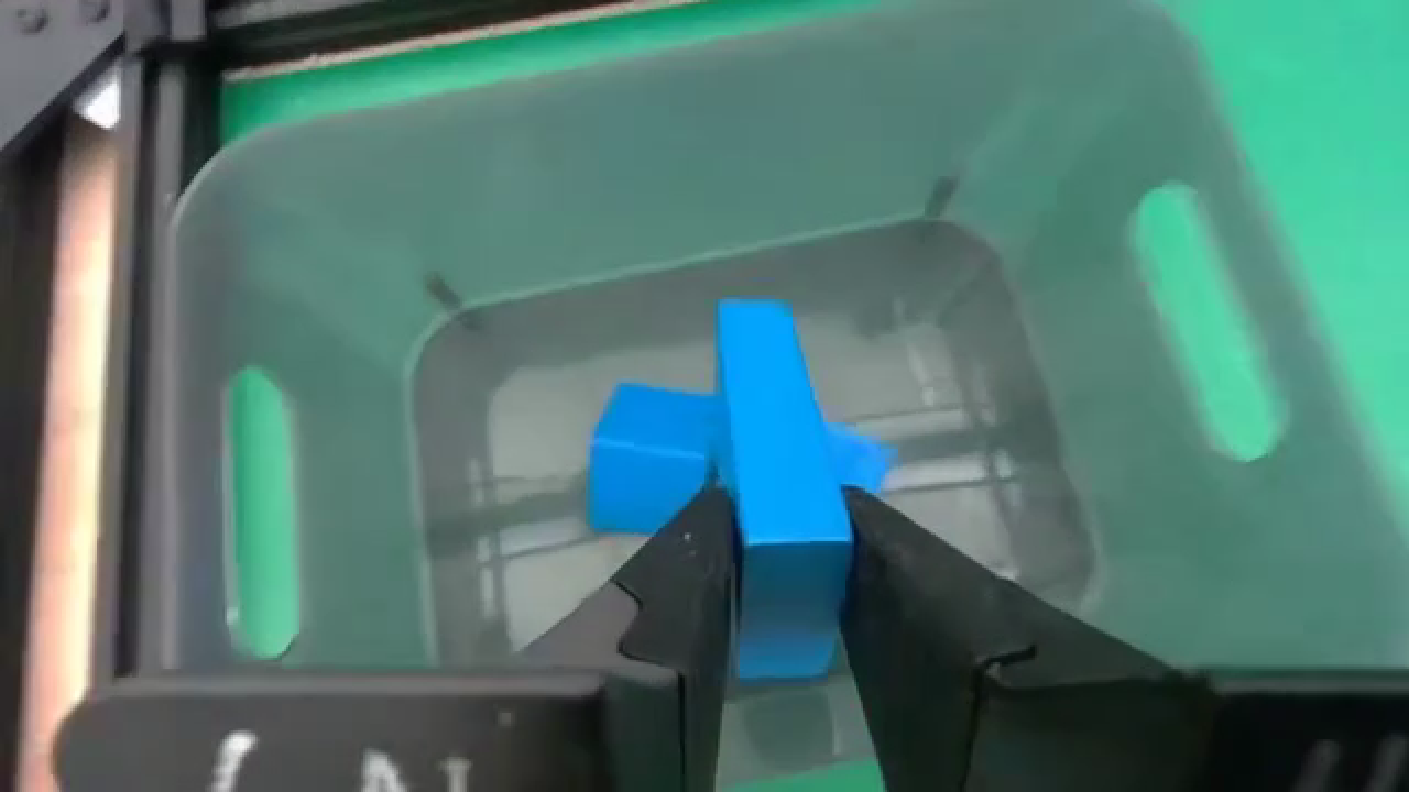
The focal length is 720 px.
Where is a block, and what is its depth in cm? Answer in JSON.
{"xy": [789, 509], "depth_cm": 9.1}
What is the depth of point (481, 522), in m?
0.198
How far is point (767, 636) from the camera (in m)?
0.097
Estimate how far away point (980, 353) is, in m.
0.206
